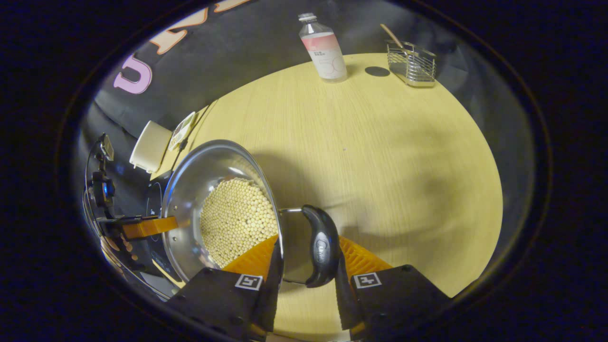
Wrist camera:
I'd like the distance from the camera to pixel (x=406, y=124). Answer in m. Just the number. 0.171
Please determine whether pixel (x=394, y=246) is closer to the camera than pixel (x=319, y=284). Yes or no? No
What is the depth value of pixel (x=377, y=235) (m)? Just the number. 0.144
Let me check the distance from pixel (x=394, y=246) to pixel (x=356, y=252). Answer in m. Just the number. 0.072
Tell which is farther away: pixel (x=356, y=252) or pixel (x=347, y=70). pixel (x=347, y=70)
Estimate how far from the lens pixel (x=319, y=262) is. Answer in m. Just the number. 0.095
